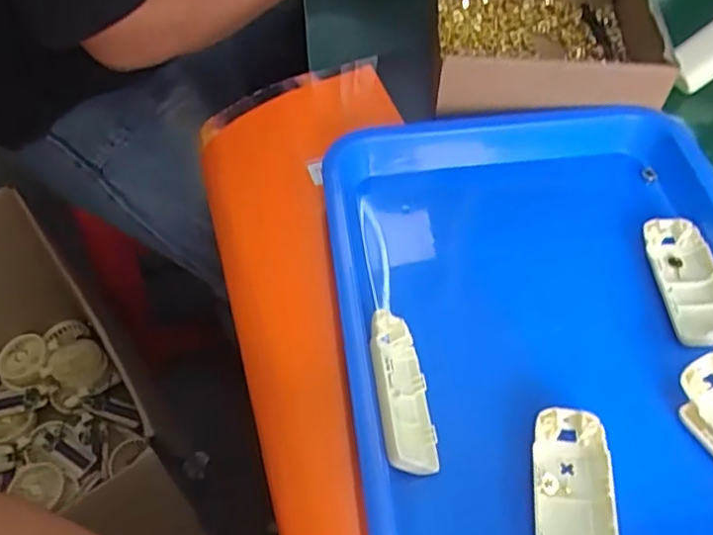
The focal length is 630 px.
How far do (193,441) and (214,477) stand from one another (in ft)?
0.24

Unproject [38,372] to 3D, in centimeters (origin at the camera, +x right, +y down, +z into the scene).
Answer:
(-55.8, 18.5, 110.9)

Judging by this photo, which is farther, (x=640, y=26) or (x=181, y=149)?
(x=181, y=149)

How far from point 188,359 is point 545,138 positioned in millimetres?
765

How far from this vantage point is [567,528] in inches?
14.30

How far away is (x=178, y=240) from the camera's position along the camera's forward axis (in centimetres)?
74.3

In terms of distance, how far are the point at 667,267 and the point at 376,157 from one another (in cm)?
24.1

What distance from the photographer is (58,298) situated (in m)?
1.14

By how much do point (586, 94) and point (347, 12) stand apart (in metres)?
0.30

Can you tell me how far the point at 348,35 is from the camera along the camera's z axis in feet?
2.26

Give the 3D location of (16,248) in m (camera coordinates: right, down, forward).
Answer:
(-0.568, -0.030, 1.066)

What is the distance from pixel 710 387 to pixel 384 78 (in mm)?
402

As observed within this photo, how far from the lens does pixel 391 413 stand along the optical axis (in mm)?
378

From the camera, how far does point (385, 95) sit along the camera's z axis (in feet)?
2.10

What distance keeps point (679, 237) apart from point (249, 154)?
0.39 metres

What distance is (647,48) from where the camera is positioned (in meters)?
0.56

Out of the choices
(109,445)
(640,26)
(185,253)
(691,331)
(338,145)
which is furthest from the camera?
(109,445)

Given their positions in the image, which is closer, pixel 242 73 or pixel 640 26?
pixel 640 26

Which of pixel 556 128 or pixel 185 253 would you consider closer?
pixel 556 128

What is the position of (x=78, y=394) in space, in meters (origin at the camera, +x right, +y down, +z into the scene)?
(-0.485, 0.222, 1.102)

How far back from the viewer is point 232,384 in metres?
1.04

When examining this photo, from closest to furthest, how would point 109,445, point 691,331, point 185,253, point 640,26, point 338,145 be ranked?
point 691,331 < point 338,145 < point 640,26 < point 185,253 < point 109,445

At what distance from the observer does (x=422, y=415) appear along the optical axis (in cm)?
40.8
